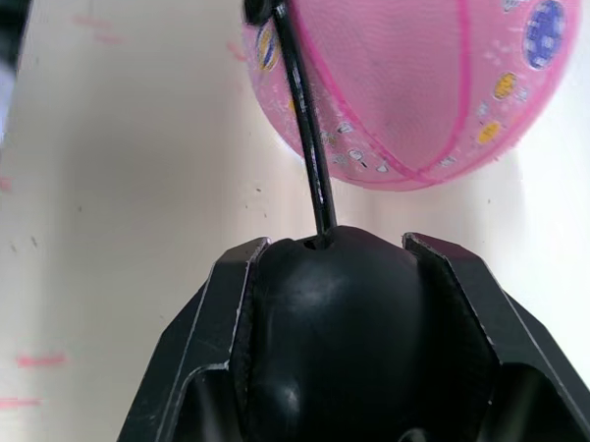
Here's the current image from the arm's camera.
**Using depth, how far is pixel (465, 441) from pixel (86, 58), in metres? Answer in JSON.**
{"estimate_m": 0.283}

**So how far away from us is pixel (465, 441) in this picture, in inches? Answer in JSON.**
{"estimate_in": 2.5}

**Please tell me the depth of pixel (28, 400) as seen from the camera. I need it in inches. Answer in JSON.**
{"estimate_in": 7.8}

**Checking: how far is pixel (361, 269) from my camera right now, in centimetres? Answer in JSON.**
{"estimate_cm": 7.3}

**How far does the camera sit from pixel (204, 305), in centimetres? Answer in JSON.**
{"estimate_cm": 6.7}

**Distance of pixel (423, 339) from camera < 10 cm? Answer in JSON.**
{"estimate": true}

